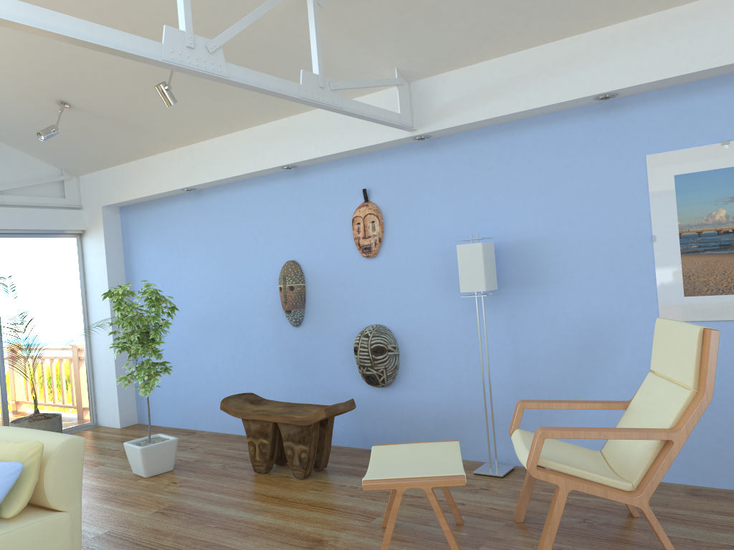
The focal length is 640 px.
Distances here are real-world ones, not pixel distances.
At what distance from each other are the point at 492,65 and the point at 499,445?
7.90 feet

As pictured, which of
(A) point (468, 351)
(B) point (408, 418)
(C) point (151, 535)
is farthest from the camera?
(B) point (408, 418)

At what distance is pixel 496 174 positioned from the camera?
13.4ft

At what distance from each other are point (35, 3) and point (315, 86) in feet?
6.47

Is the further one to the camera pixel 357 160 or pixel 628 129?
pixel 357 160

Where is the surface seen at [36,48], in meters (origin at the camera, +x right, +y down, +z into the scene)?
(-2.28, -1.56, 4.38)

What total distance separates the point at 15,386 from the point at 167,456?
225cm

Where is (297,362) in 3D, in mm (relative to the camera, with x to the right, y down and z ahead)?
(-566, 711, 5150)

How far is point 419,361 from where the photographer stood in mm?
4487

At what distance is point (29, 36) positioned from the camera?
4263 millimetres

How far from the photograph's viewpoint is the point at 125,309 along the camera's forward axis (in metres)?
4.36

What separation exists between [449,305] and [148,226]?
10.9 ft

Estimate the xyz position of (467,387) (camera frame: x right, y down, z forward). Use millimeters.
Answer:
(678, 755, 4279)

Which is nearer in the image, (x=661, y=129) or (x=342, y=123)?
(x=661, y=129)

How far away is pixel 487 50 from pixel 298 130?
5.23 ft

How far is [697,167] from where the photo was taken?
342 centimetres

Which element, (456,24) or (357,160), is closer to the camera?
(456,24)

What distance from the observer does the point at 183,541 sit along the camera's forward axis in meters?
3.32

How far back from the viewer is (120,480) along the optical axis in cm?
452

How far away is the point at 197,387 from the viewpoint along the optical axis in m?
5.88

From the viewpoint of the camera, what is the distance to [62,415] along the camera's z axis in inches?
246

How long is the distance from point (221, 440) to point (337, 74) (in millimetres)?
3177

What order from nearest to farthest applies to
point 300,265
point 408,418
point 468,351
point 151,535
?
point 151,535 → point 468,351 → point 408,418 → point 300,265
